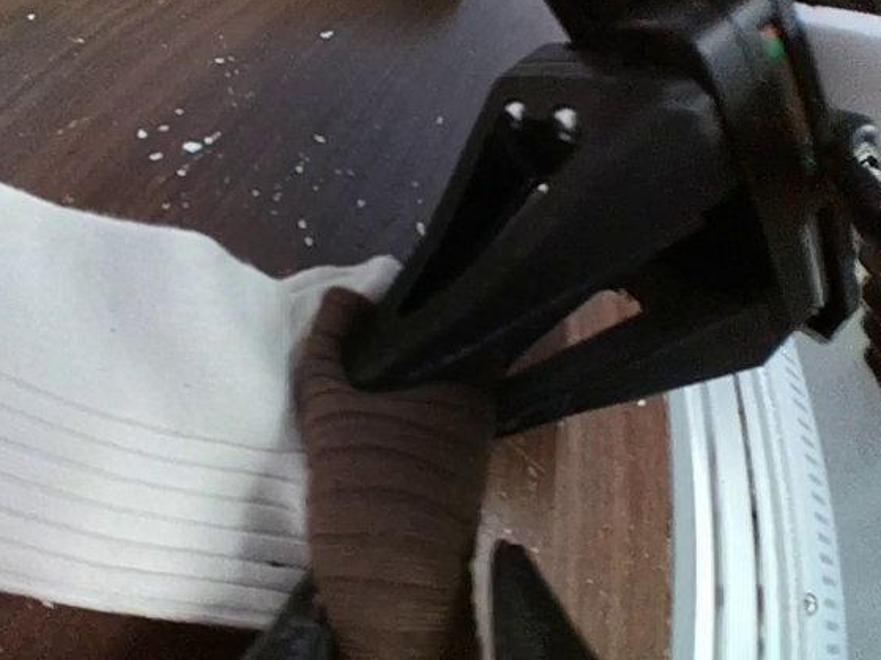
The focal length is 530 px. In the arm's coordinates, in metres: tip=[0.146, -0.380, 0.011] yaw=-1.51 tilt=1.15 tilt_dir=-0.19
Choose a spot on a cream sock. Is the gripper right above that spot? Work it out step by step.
Cream sock: pixel (101, 454)
Spot straight below the gripper: (419, 567)
Gap right in the image ≈ -0.062 m
Gap up in the image ≈ 0.013 m
Image right, in the arm's axes = (cos(yaw), sin(yaw)) = (cos(-1.51), sin(-1.51)) = (0.061, -0.998)
Image up, in the arm's axes = (-sin(yaw), cos(yaw)) = (0.998, 0.061)
Move = gap right · image right + gap up · image up = -0.062 · (0.061, -0.998) + 0.013 · (0.998, 0.061) = (0.009, 0.063) m
Target = tip + move = (0.146, -0.380) + (0.009, 0.063) = (0.155, -0.317) m
Length of the move = √(0.009² + 0.063²) = 0.064 m
Lined up (within 0.02 m)? 0.064 ≥ 0.02, so no
